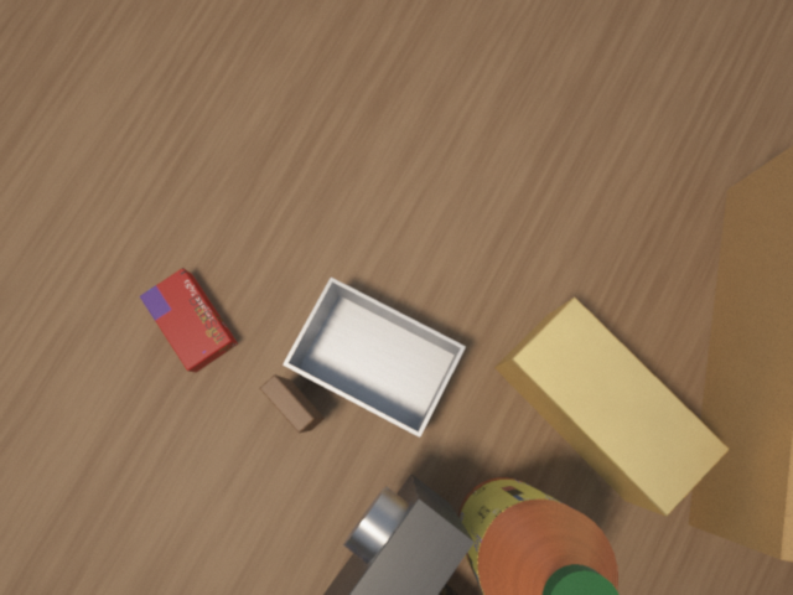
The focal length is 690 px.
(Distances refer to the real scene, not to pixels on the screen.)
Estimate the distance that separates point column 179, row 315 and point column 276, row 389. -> Approximately 103 mm
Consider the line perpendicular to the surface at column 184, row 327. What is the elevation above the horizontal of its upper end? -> Approximately 90 degrees
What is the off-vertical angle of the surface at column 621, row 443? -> Approximately 90 degrees
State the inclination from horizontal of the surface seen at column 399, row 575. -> Approximately 0 degrees
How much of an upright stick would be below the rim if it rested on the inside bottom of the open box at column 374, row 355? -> Approximately 53 mm
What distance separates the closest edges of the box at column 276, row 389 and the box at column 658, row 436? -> Approximately 127 mm
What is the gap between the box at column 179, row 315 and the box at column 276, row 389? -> Approximately 44 mm
